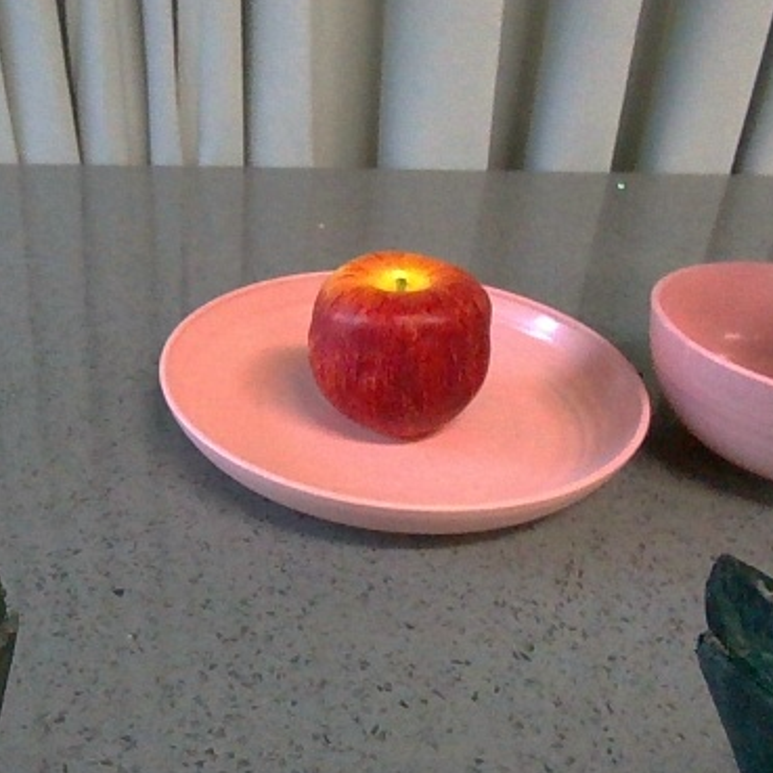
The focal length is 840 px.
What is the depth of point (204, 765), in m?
0.208
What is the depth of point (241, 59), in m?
0.678
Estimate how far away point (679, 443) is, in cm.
34.2
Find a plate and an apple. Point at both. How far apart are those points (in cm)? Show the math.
Plate: at (556, 417), depth ≈ 34.7 cm
Apple: at (399, 329), depth ≈ 30.2 cm
Offset in the image plane ≈ 8.0 cm
Depth offset = 34.7 - 30.2 = 4.5 cm
Distance = √(offset in the image plane² + depth offset²) = √(8.0² + 4.5²) = 9.2 cm
